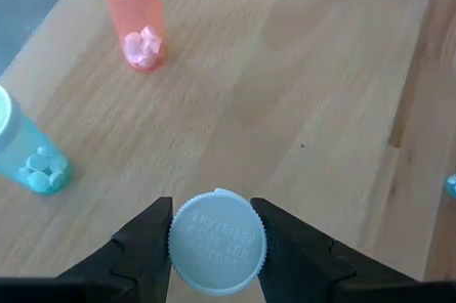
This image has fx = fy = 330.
The real-world width of the white-capped bottle is close to 3 cm.
Along the camera's viewing axis, the white-capped bottle is 8 cm out.
